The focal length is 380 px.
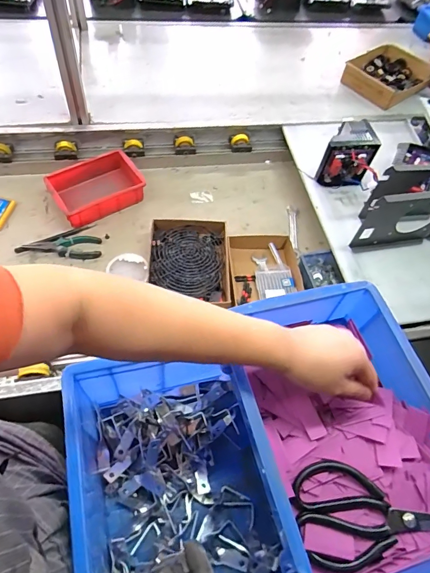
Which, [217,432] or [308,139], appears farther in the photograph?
[308,139]

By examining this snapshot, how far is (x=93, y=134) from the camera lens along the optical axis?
3.032 feet

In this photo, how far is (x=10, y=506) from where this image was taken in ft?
0.928

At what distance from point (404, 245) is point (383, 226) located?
0.238 ft

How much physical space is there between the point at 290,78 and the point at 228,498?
3.748 ft

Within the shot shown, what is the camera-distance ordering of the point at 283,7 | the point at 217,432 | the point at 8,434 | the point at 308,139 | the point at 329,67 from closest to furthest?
1. the point at 8,434
2. the point at 217,432
3. the point at 308,139
4. the point at 329,67
5. the point at 283,7

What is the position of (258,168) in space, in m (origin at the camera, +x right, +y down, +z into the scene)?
(0.114, -0.313, 1.004)

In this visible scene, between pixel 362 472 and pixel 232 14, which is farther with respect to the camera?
pixel 232 14

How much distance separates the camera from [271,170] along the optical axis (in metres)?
1.012

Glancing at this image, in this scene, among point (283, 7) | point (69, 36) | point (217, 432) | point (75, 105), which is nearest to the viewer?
point (217, 432)

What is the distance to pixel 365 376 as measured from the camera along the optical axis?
1.279 ft

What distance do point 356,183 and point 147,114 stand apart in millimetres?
543

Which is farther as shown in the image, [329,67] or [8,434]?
[329,67]

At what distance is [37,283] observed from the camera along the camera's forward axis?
29.9cm

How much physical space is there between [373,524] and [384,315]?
0.731 feet

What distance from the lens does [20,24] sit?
1.105 metres

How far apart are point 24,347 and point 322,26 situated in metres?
1.461

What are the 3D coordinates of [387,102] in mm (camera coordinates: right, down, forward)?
(489, -523, 1080)

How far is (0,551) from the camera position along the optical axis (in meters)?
0.248

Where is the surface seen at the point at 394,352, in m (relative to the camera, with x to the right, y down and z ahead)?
(0.215, 0.080, 0.463)

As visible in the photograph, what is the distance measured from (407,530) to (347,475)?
68mm

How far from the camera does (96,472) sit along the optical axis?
494 millimetres

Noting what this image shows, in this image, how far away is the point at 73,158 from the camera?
2.957 ft
